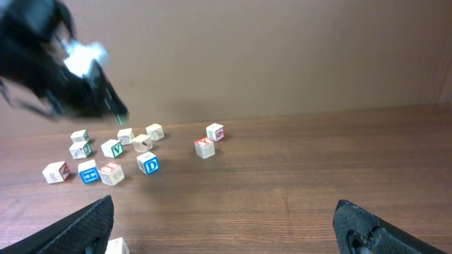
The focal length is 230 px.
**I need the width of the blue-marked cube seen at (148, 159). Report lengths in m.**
0.043 m

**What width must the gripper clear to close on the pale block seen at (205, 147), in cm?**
3.8 cm

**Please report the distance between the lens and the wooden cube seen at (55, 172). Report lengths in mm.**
440 mm

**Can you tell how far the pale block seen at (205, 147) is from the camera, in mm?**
464 mm

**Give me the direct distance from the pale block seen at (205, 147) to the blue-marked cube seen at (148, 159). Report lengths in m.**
0.111 m

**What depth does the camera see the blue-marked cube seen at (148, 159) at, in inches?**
17.2 in

